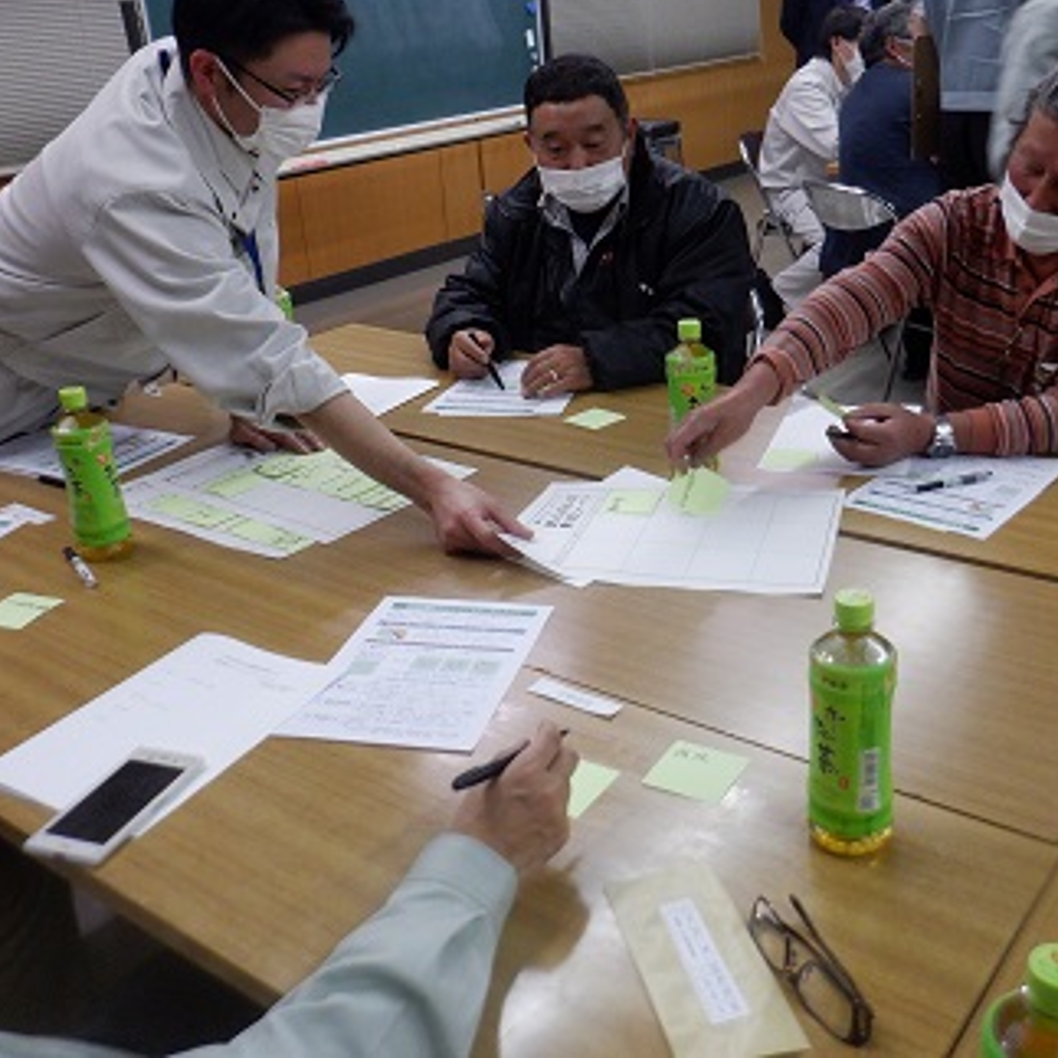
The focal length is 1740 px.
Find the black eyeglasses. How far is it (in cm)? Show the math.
Location: (813, 971)
Edges: (755, 902), (866, 1043)
Apparent size = sqrt((866 - 755)^2 + (1043 - 902)^2) = 179 px
Physical size ≈ 12.0 cm
Depth = focal length * physical size / apparent size = 1740 * 12.0 / 179 = 116.6 cm
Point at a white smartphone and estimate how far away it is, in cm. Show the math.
Location: (116, 807)
Edges: (34, 853), (198, 758)
Apparent size = sqrt((198 - 34)^2 + (853 - 758)^2) = 190 px
Physical size ≈ 14.8 cm
Depth = focal length * physical size / apparent size = 1740 * 14.8 / 190 = 135.5 cm
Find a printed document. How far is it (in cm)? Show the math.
Location: (682, 538)
Edges: (506, 538), (833, 545)
Apparent size = sqrt((833 - 506)^2 + (545 - 538)^2) = 327 px
Physical size ≈ 33.7 cm
Depth = focal length * physical size / apparent size = 1740 * 33.7 / 327 = 179.3 cm
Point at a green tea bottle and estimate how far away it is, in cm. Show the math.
Location: (850, 732)
Edges: (850, 856), (853, 591)
Apparent size = sqrt((853 - 850)^2 + (856 - 591)^2) = 265 px
Physical size ≈ 18.9 cm
Depth = focal length * physical size / apparent size = 1740 * 18.9 / 265 = 124.1 cm
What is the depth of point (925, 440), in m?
1.958
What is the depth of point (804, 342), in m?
2.094
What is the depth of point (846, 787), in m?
1.249
